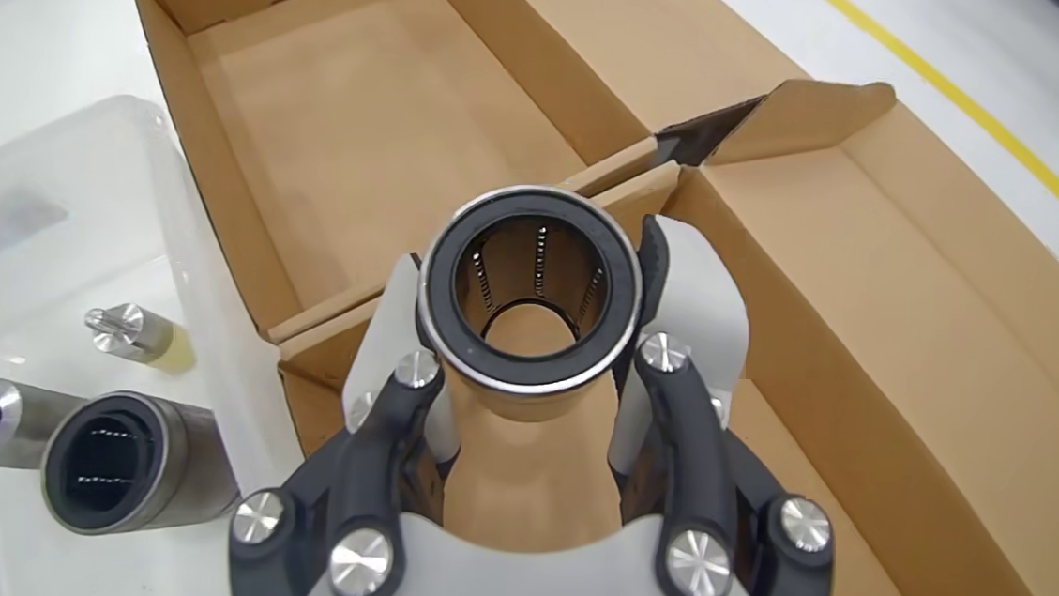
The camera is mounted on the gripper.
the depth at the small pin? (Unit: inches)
The camera is 8.0 in from the small pin.
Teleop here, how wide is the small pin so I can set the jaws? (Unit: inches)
About 1.0 in across.
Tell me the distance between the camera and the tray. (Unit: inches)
I'd estimate 7.9 in.
